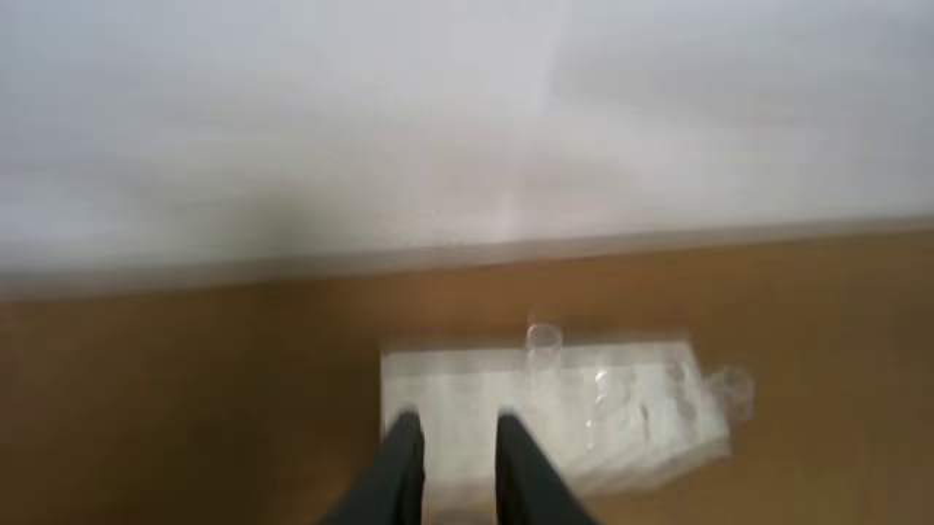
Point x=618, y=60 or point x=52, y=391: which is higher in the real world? point x=618, y=60
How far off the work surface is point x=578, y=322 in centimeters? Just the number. 0.0
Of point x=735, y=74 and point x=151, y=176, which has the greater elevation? point x=735, y=74
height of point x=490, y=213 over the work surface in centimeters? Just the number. 2.1
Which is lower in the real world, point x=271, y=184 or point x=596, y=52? point x=271, y=184
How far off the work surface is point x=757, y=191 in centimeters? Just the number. 3.3
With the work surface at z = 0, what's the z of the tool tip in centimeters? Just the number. 22.2
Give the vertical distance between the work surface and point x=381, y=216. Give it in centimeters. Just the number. 2.2
